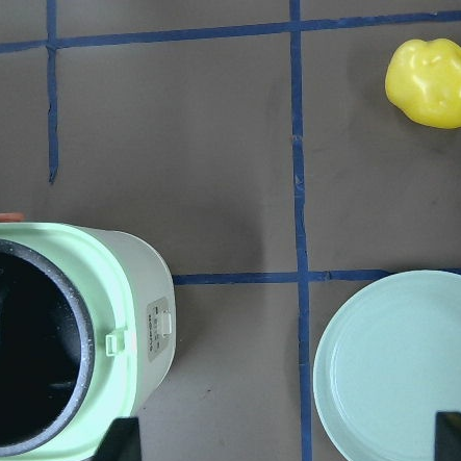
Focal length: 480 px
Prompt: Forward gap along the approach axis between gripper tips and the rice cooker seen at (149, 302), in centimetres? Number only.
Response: 19.9

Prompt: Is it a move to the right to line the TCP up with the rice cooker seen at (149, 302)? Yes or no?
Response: No

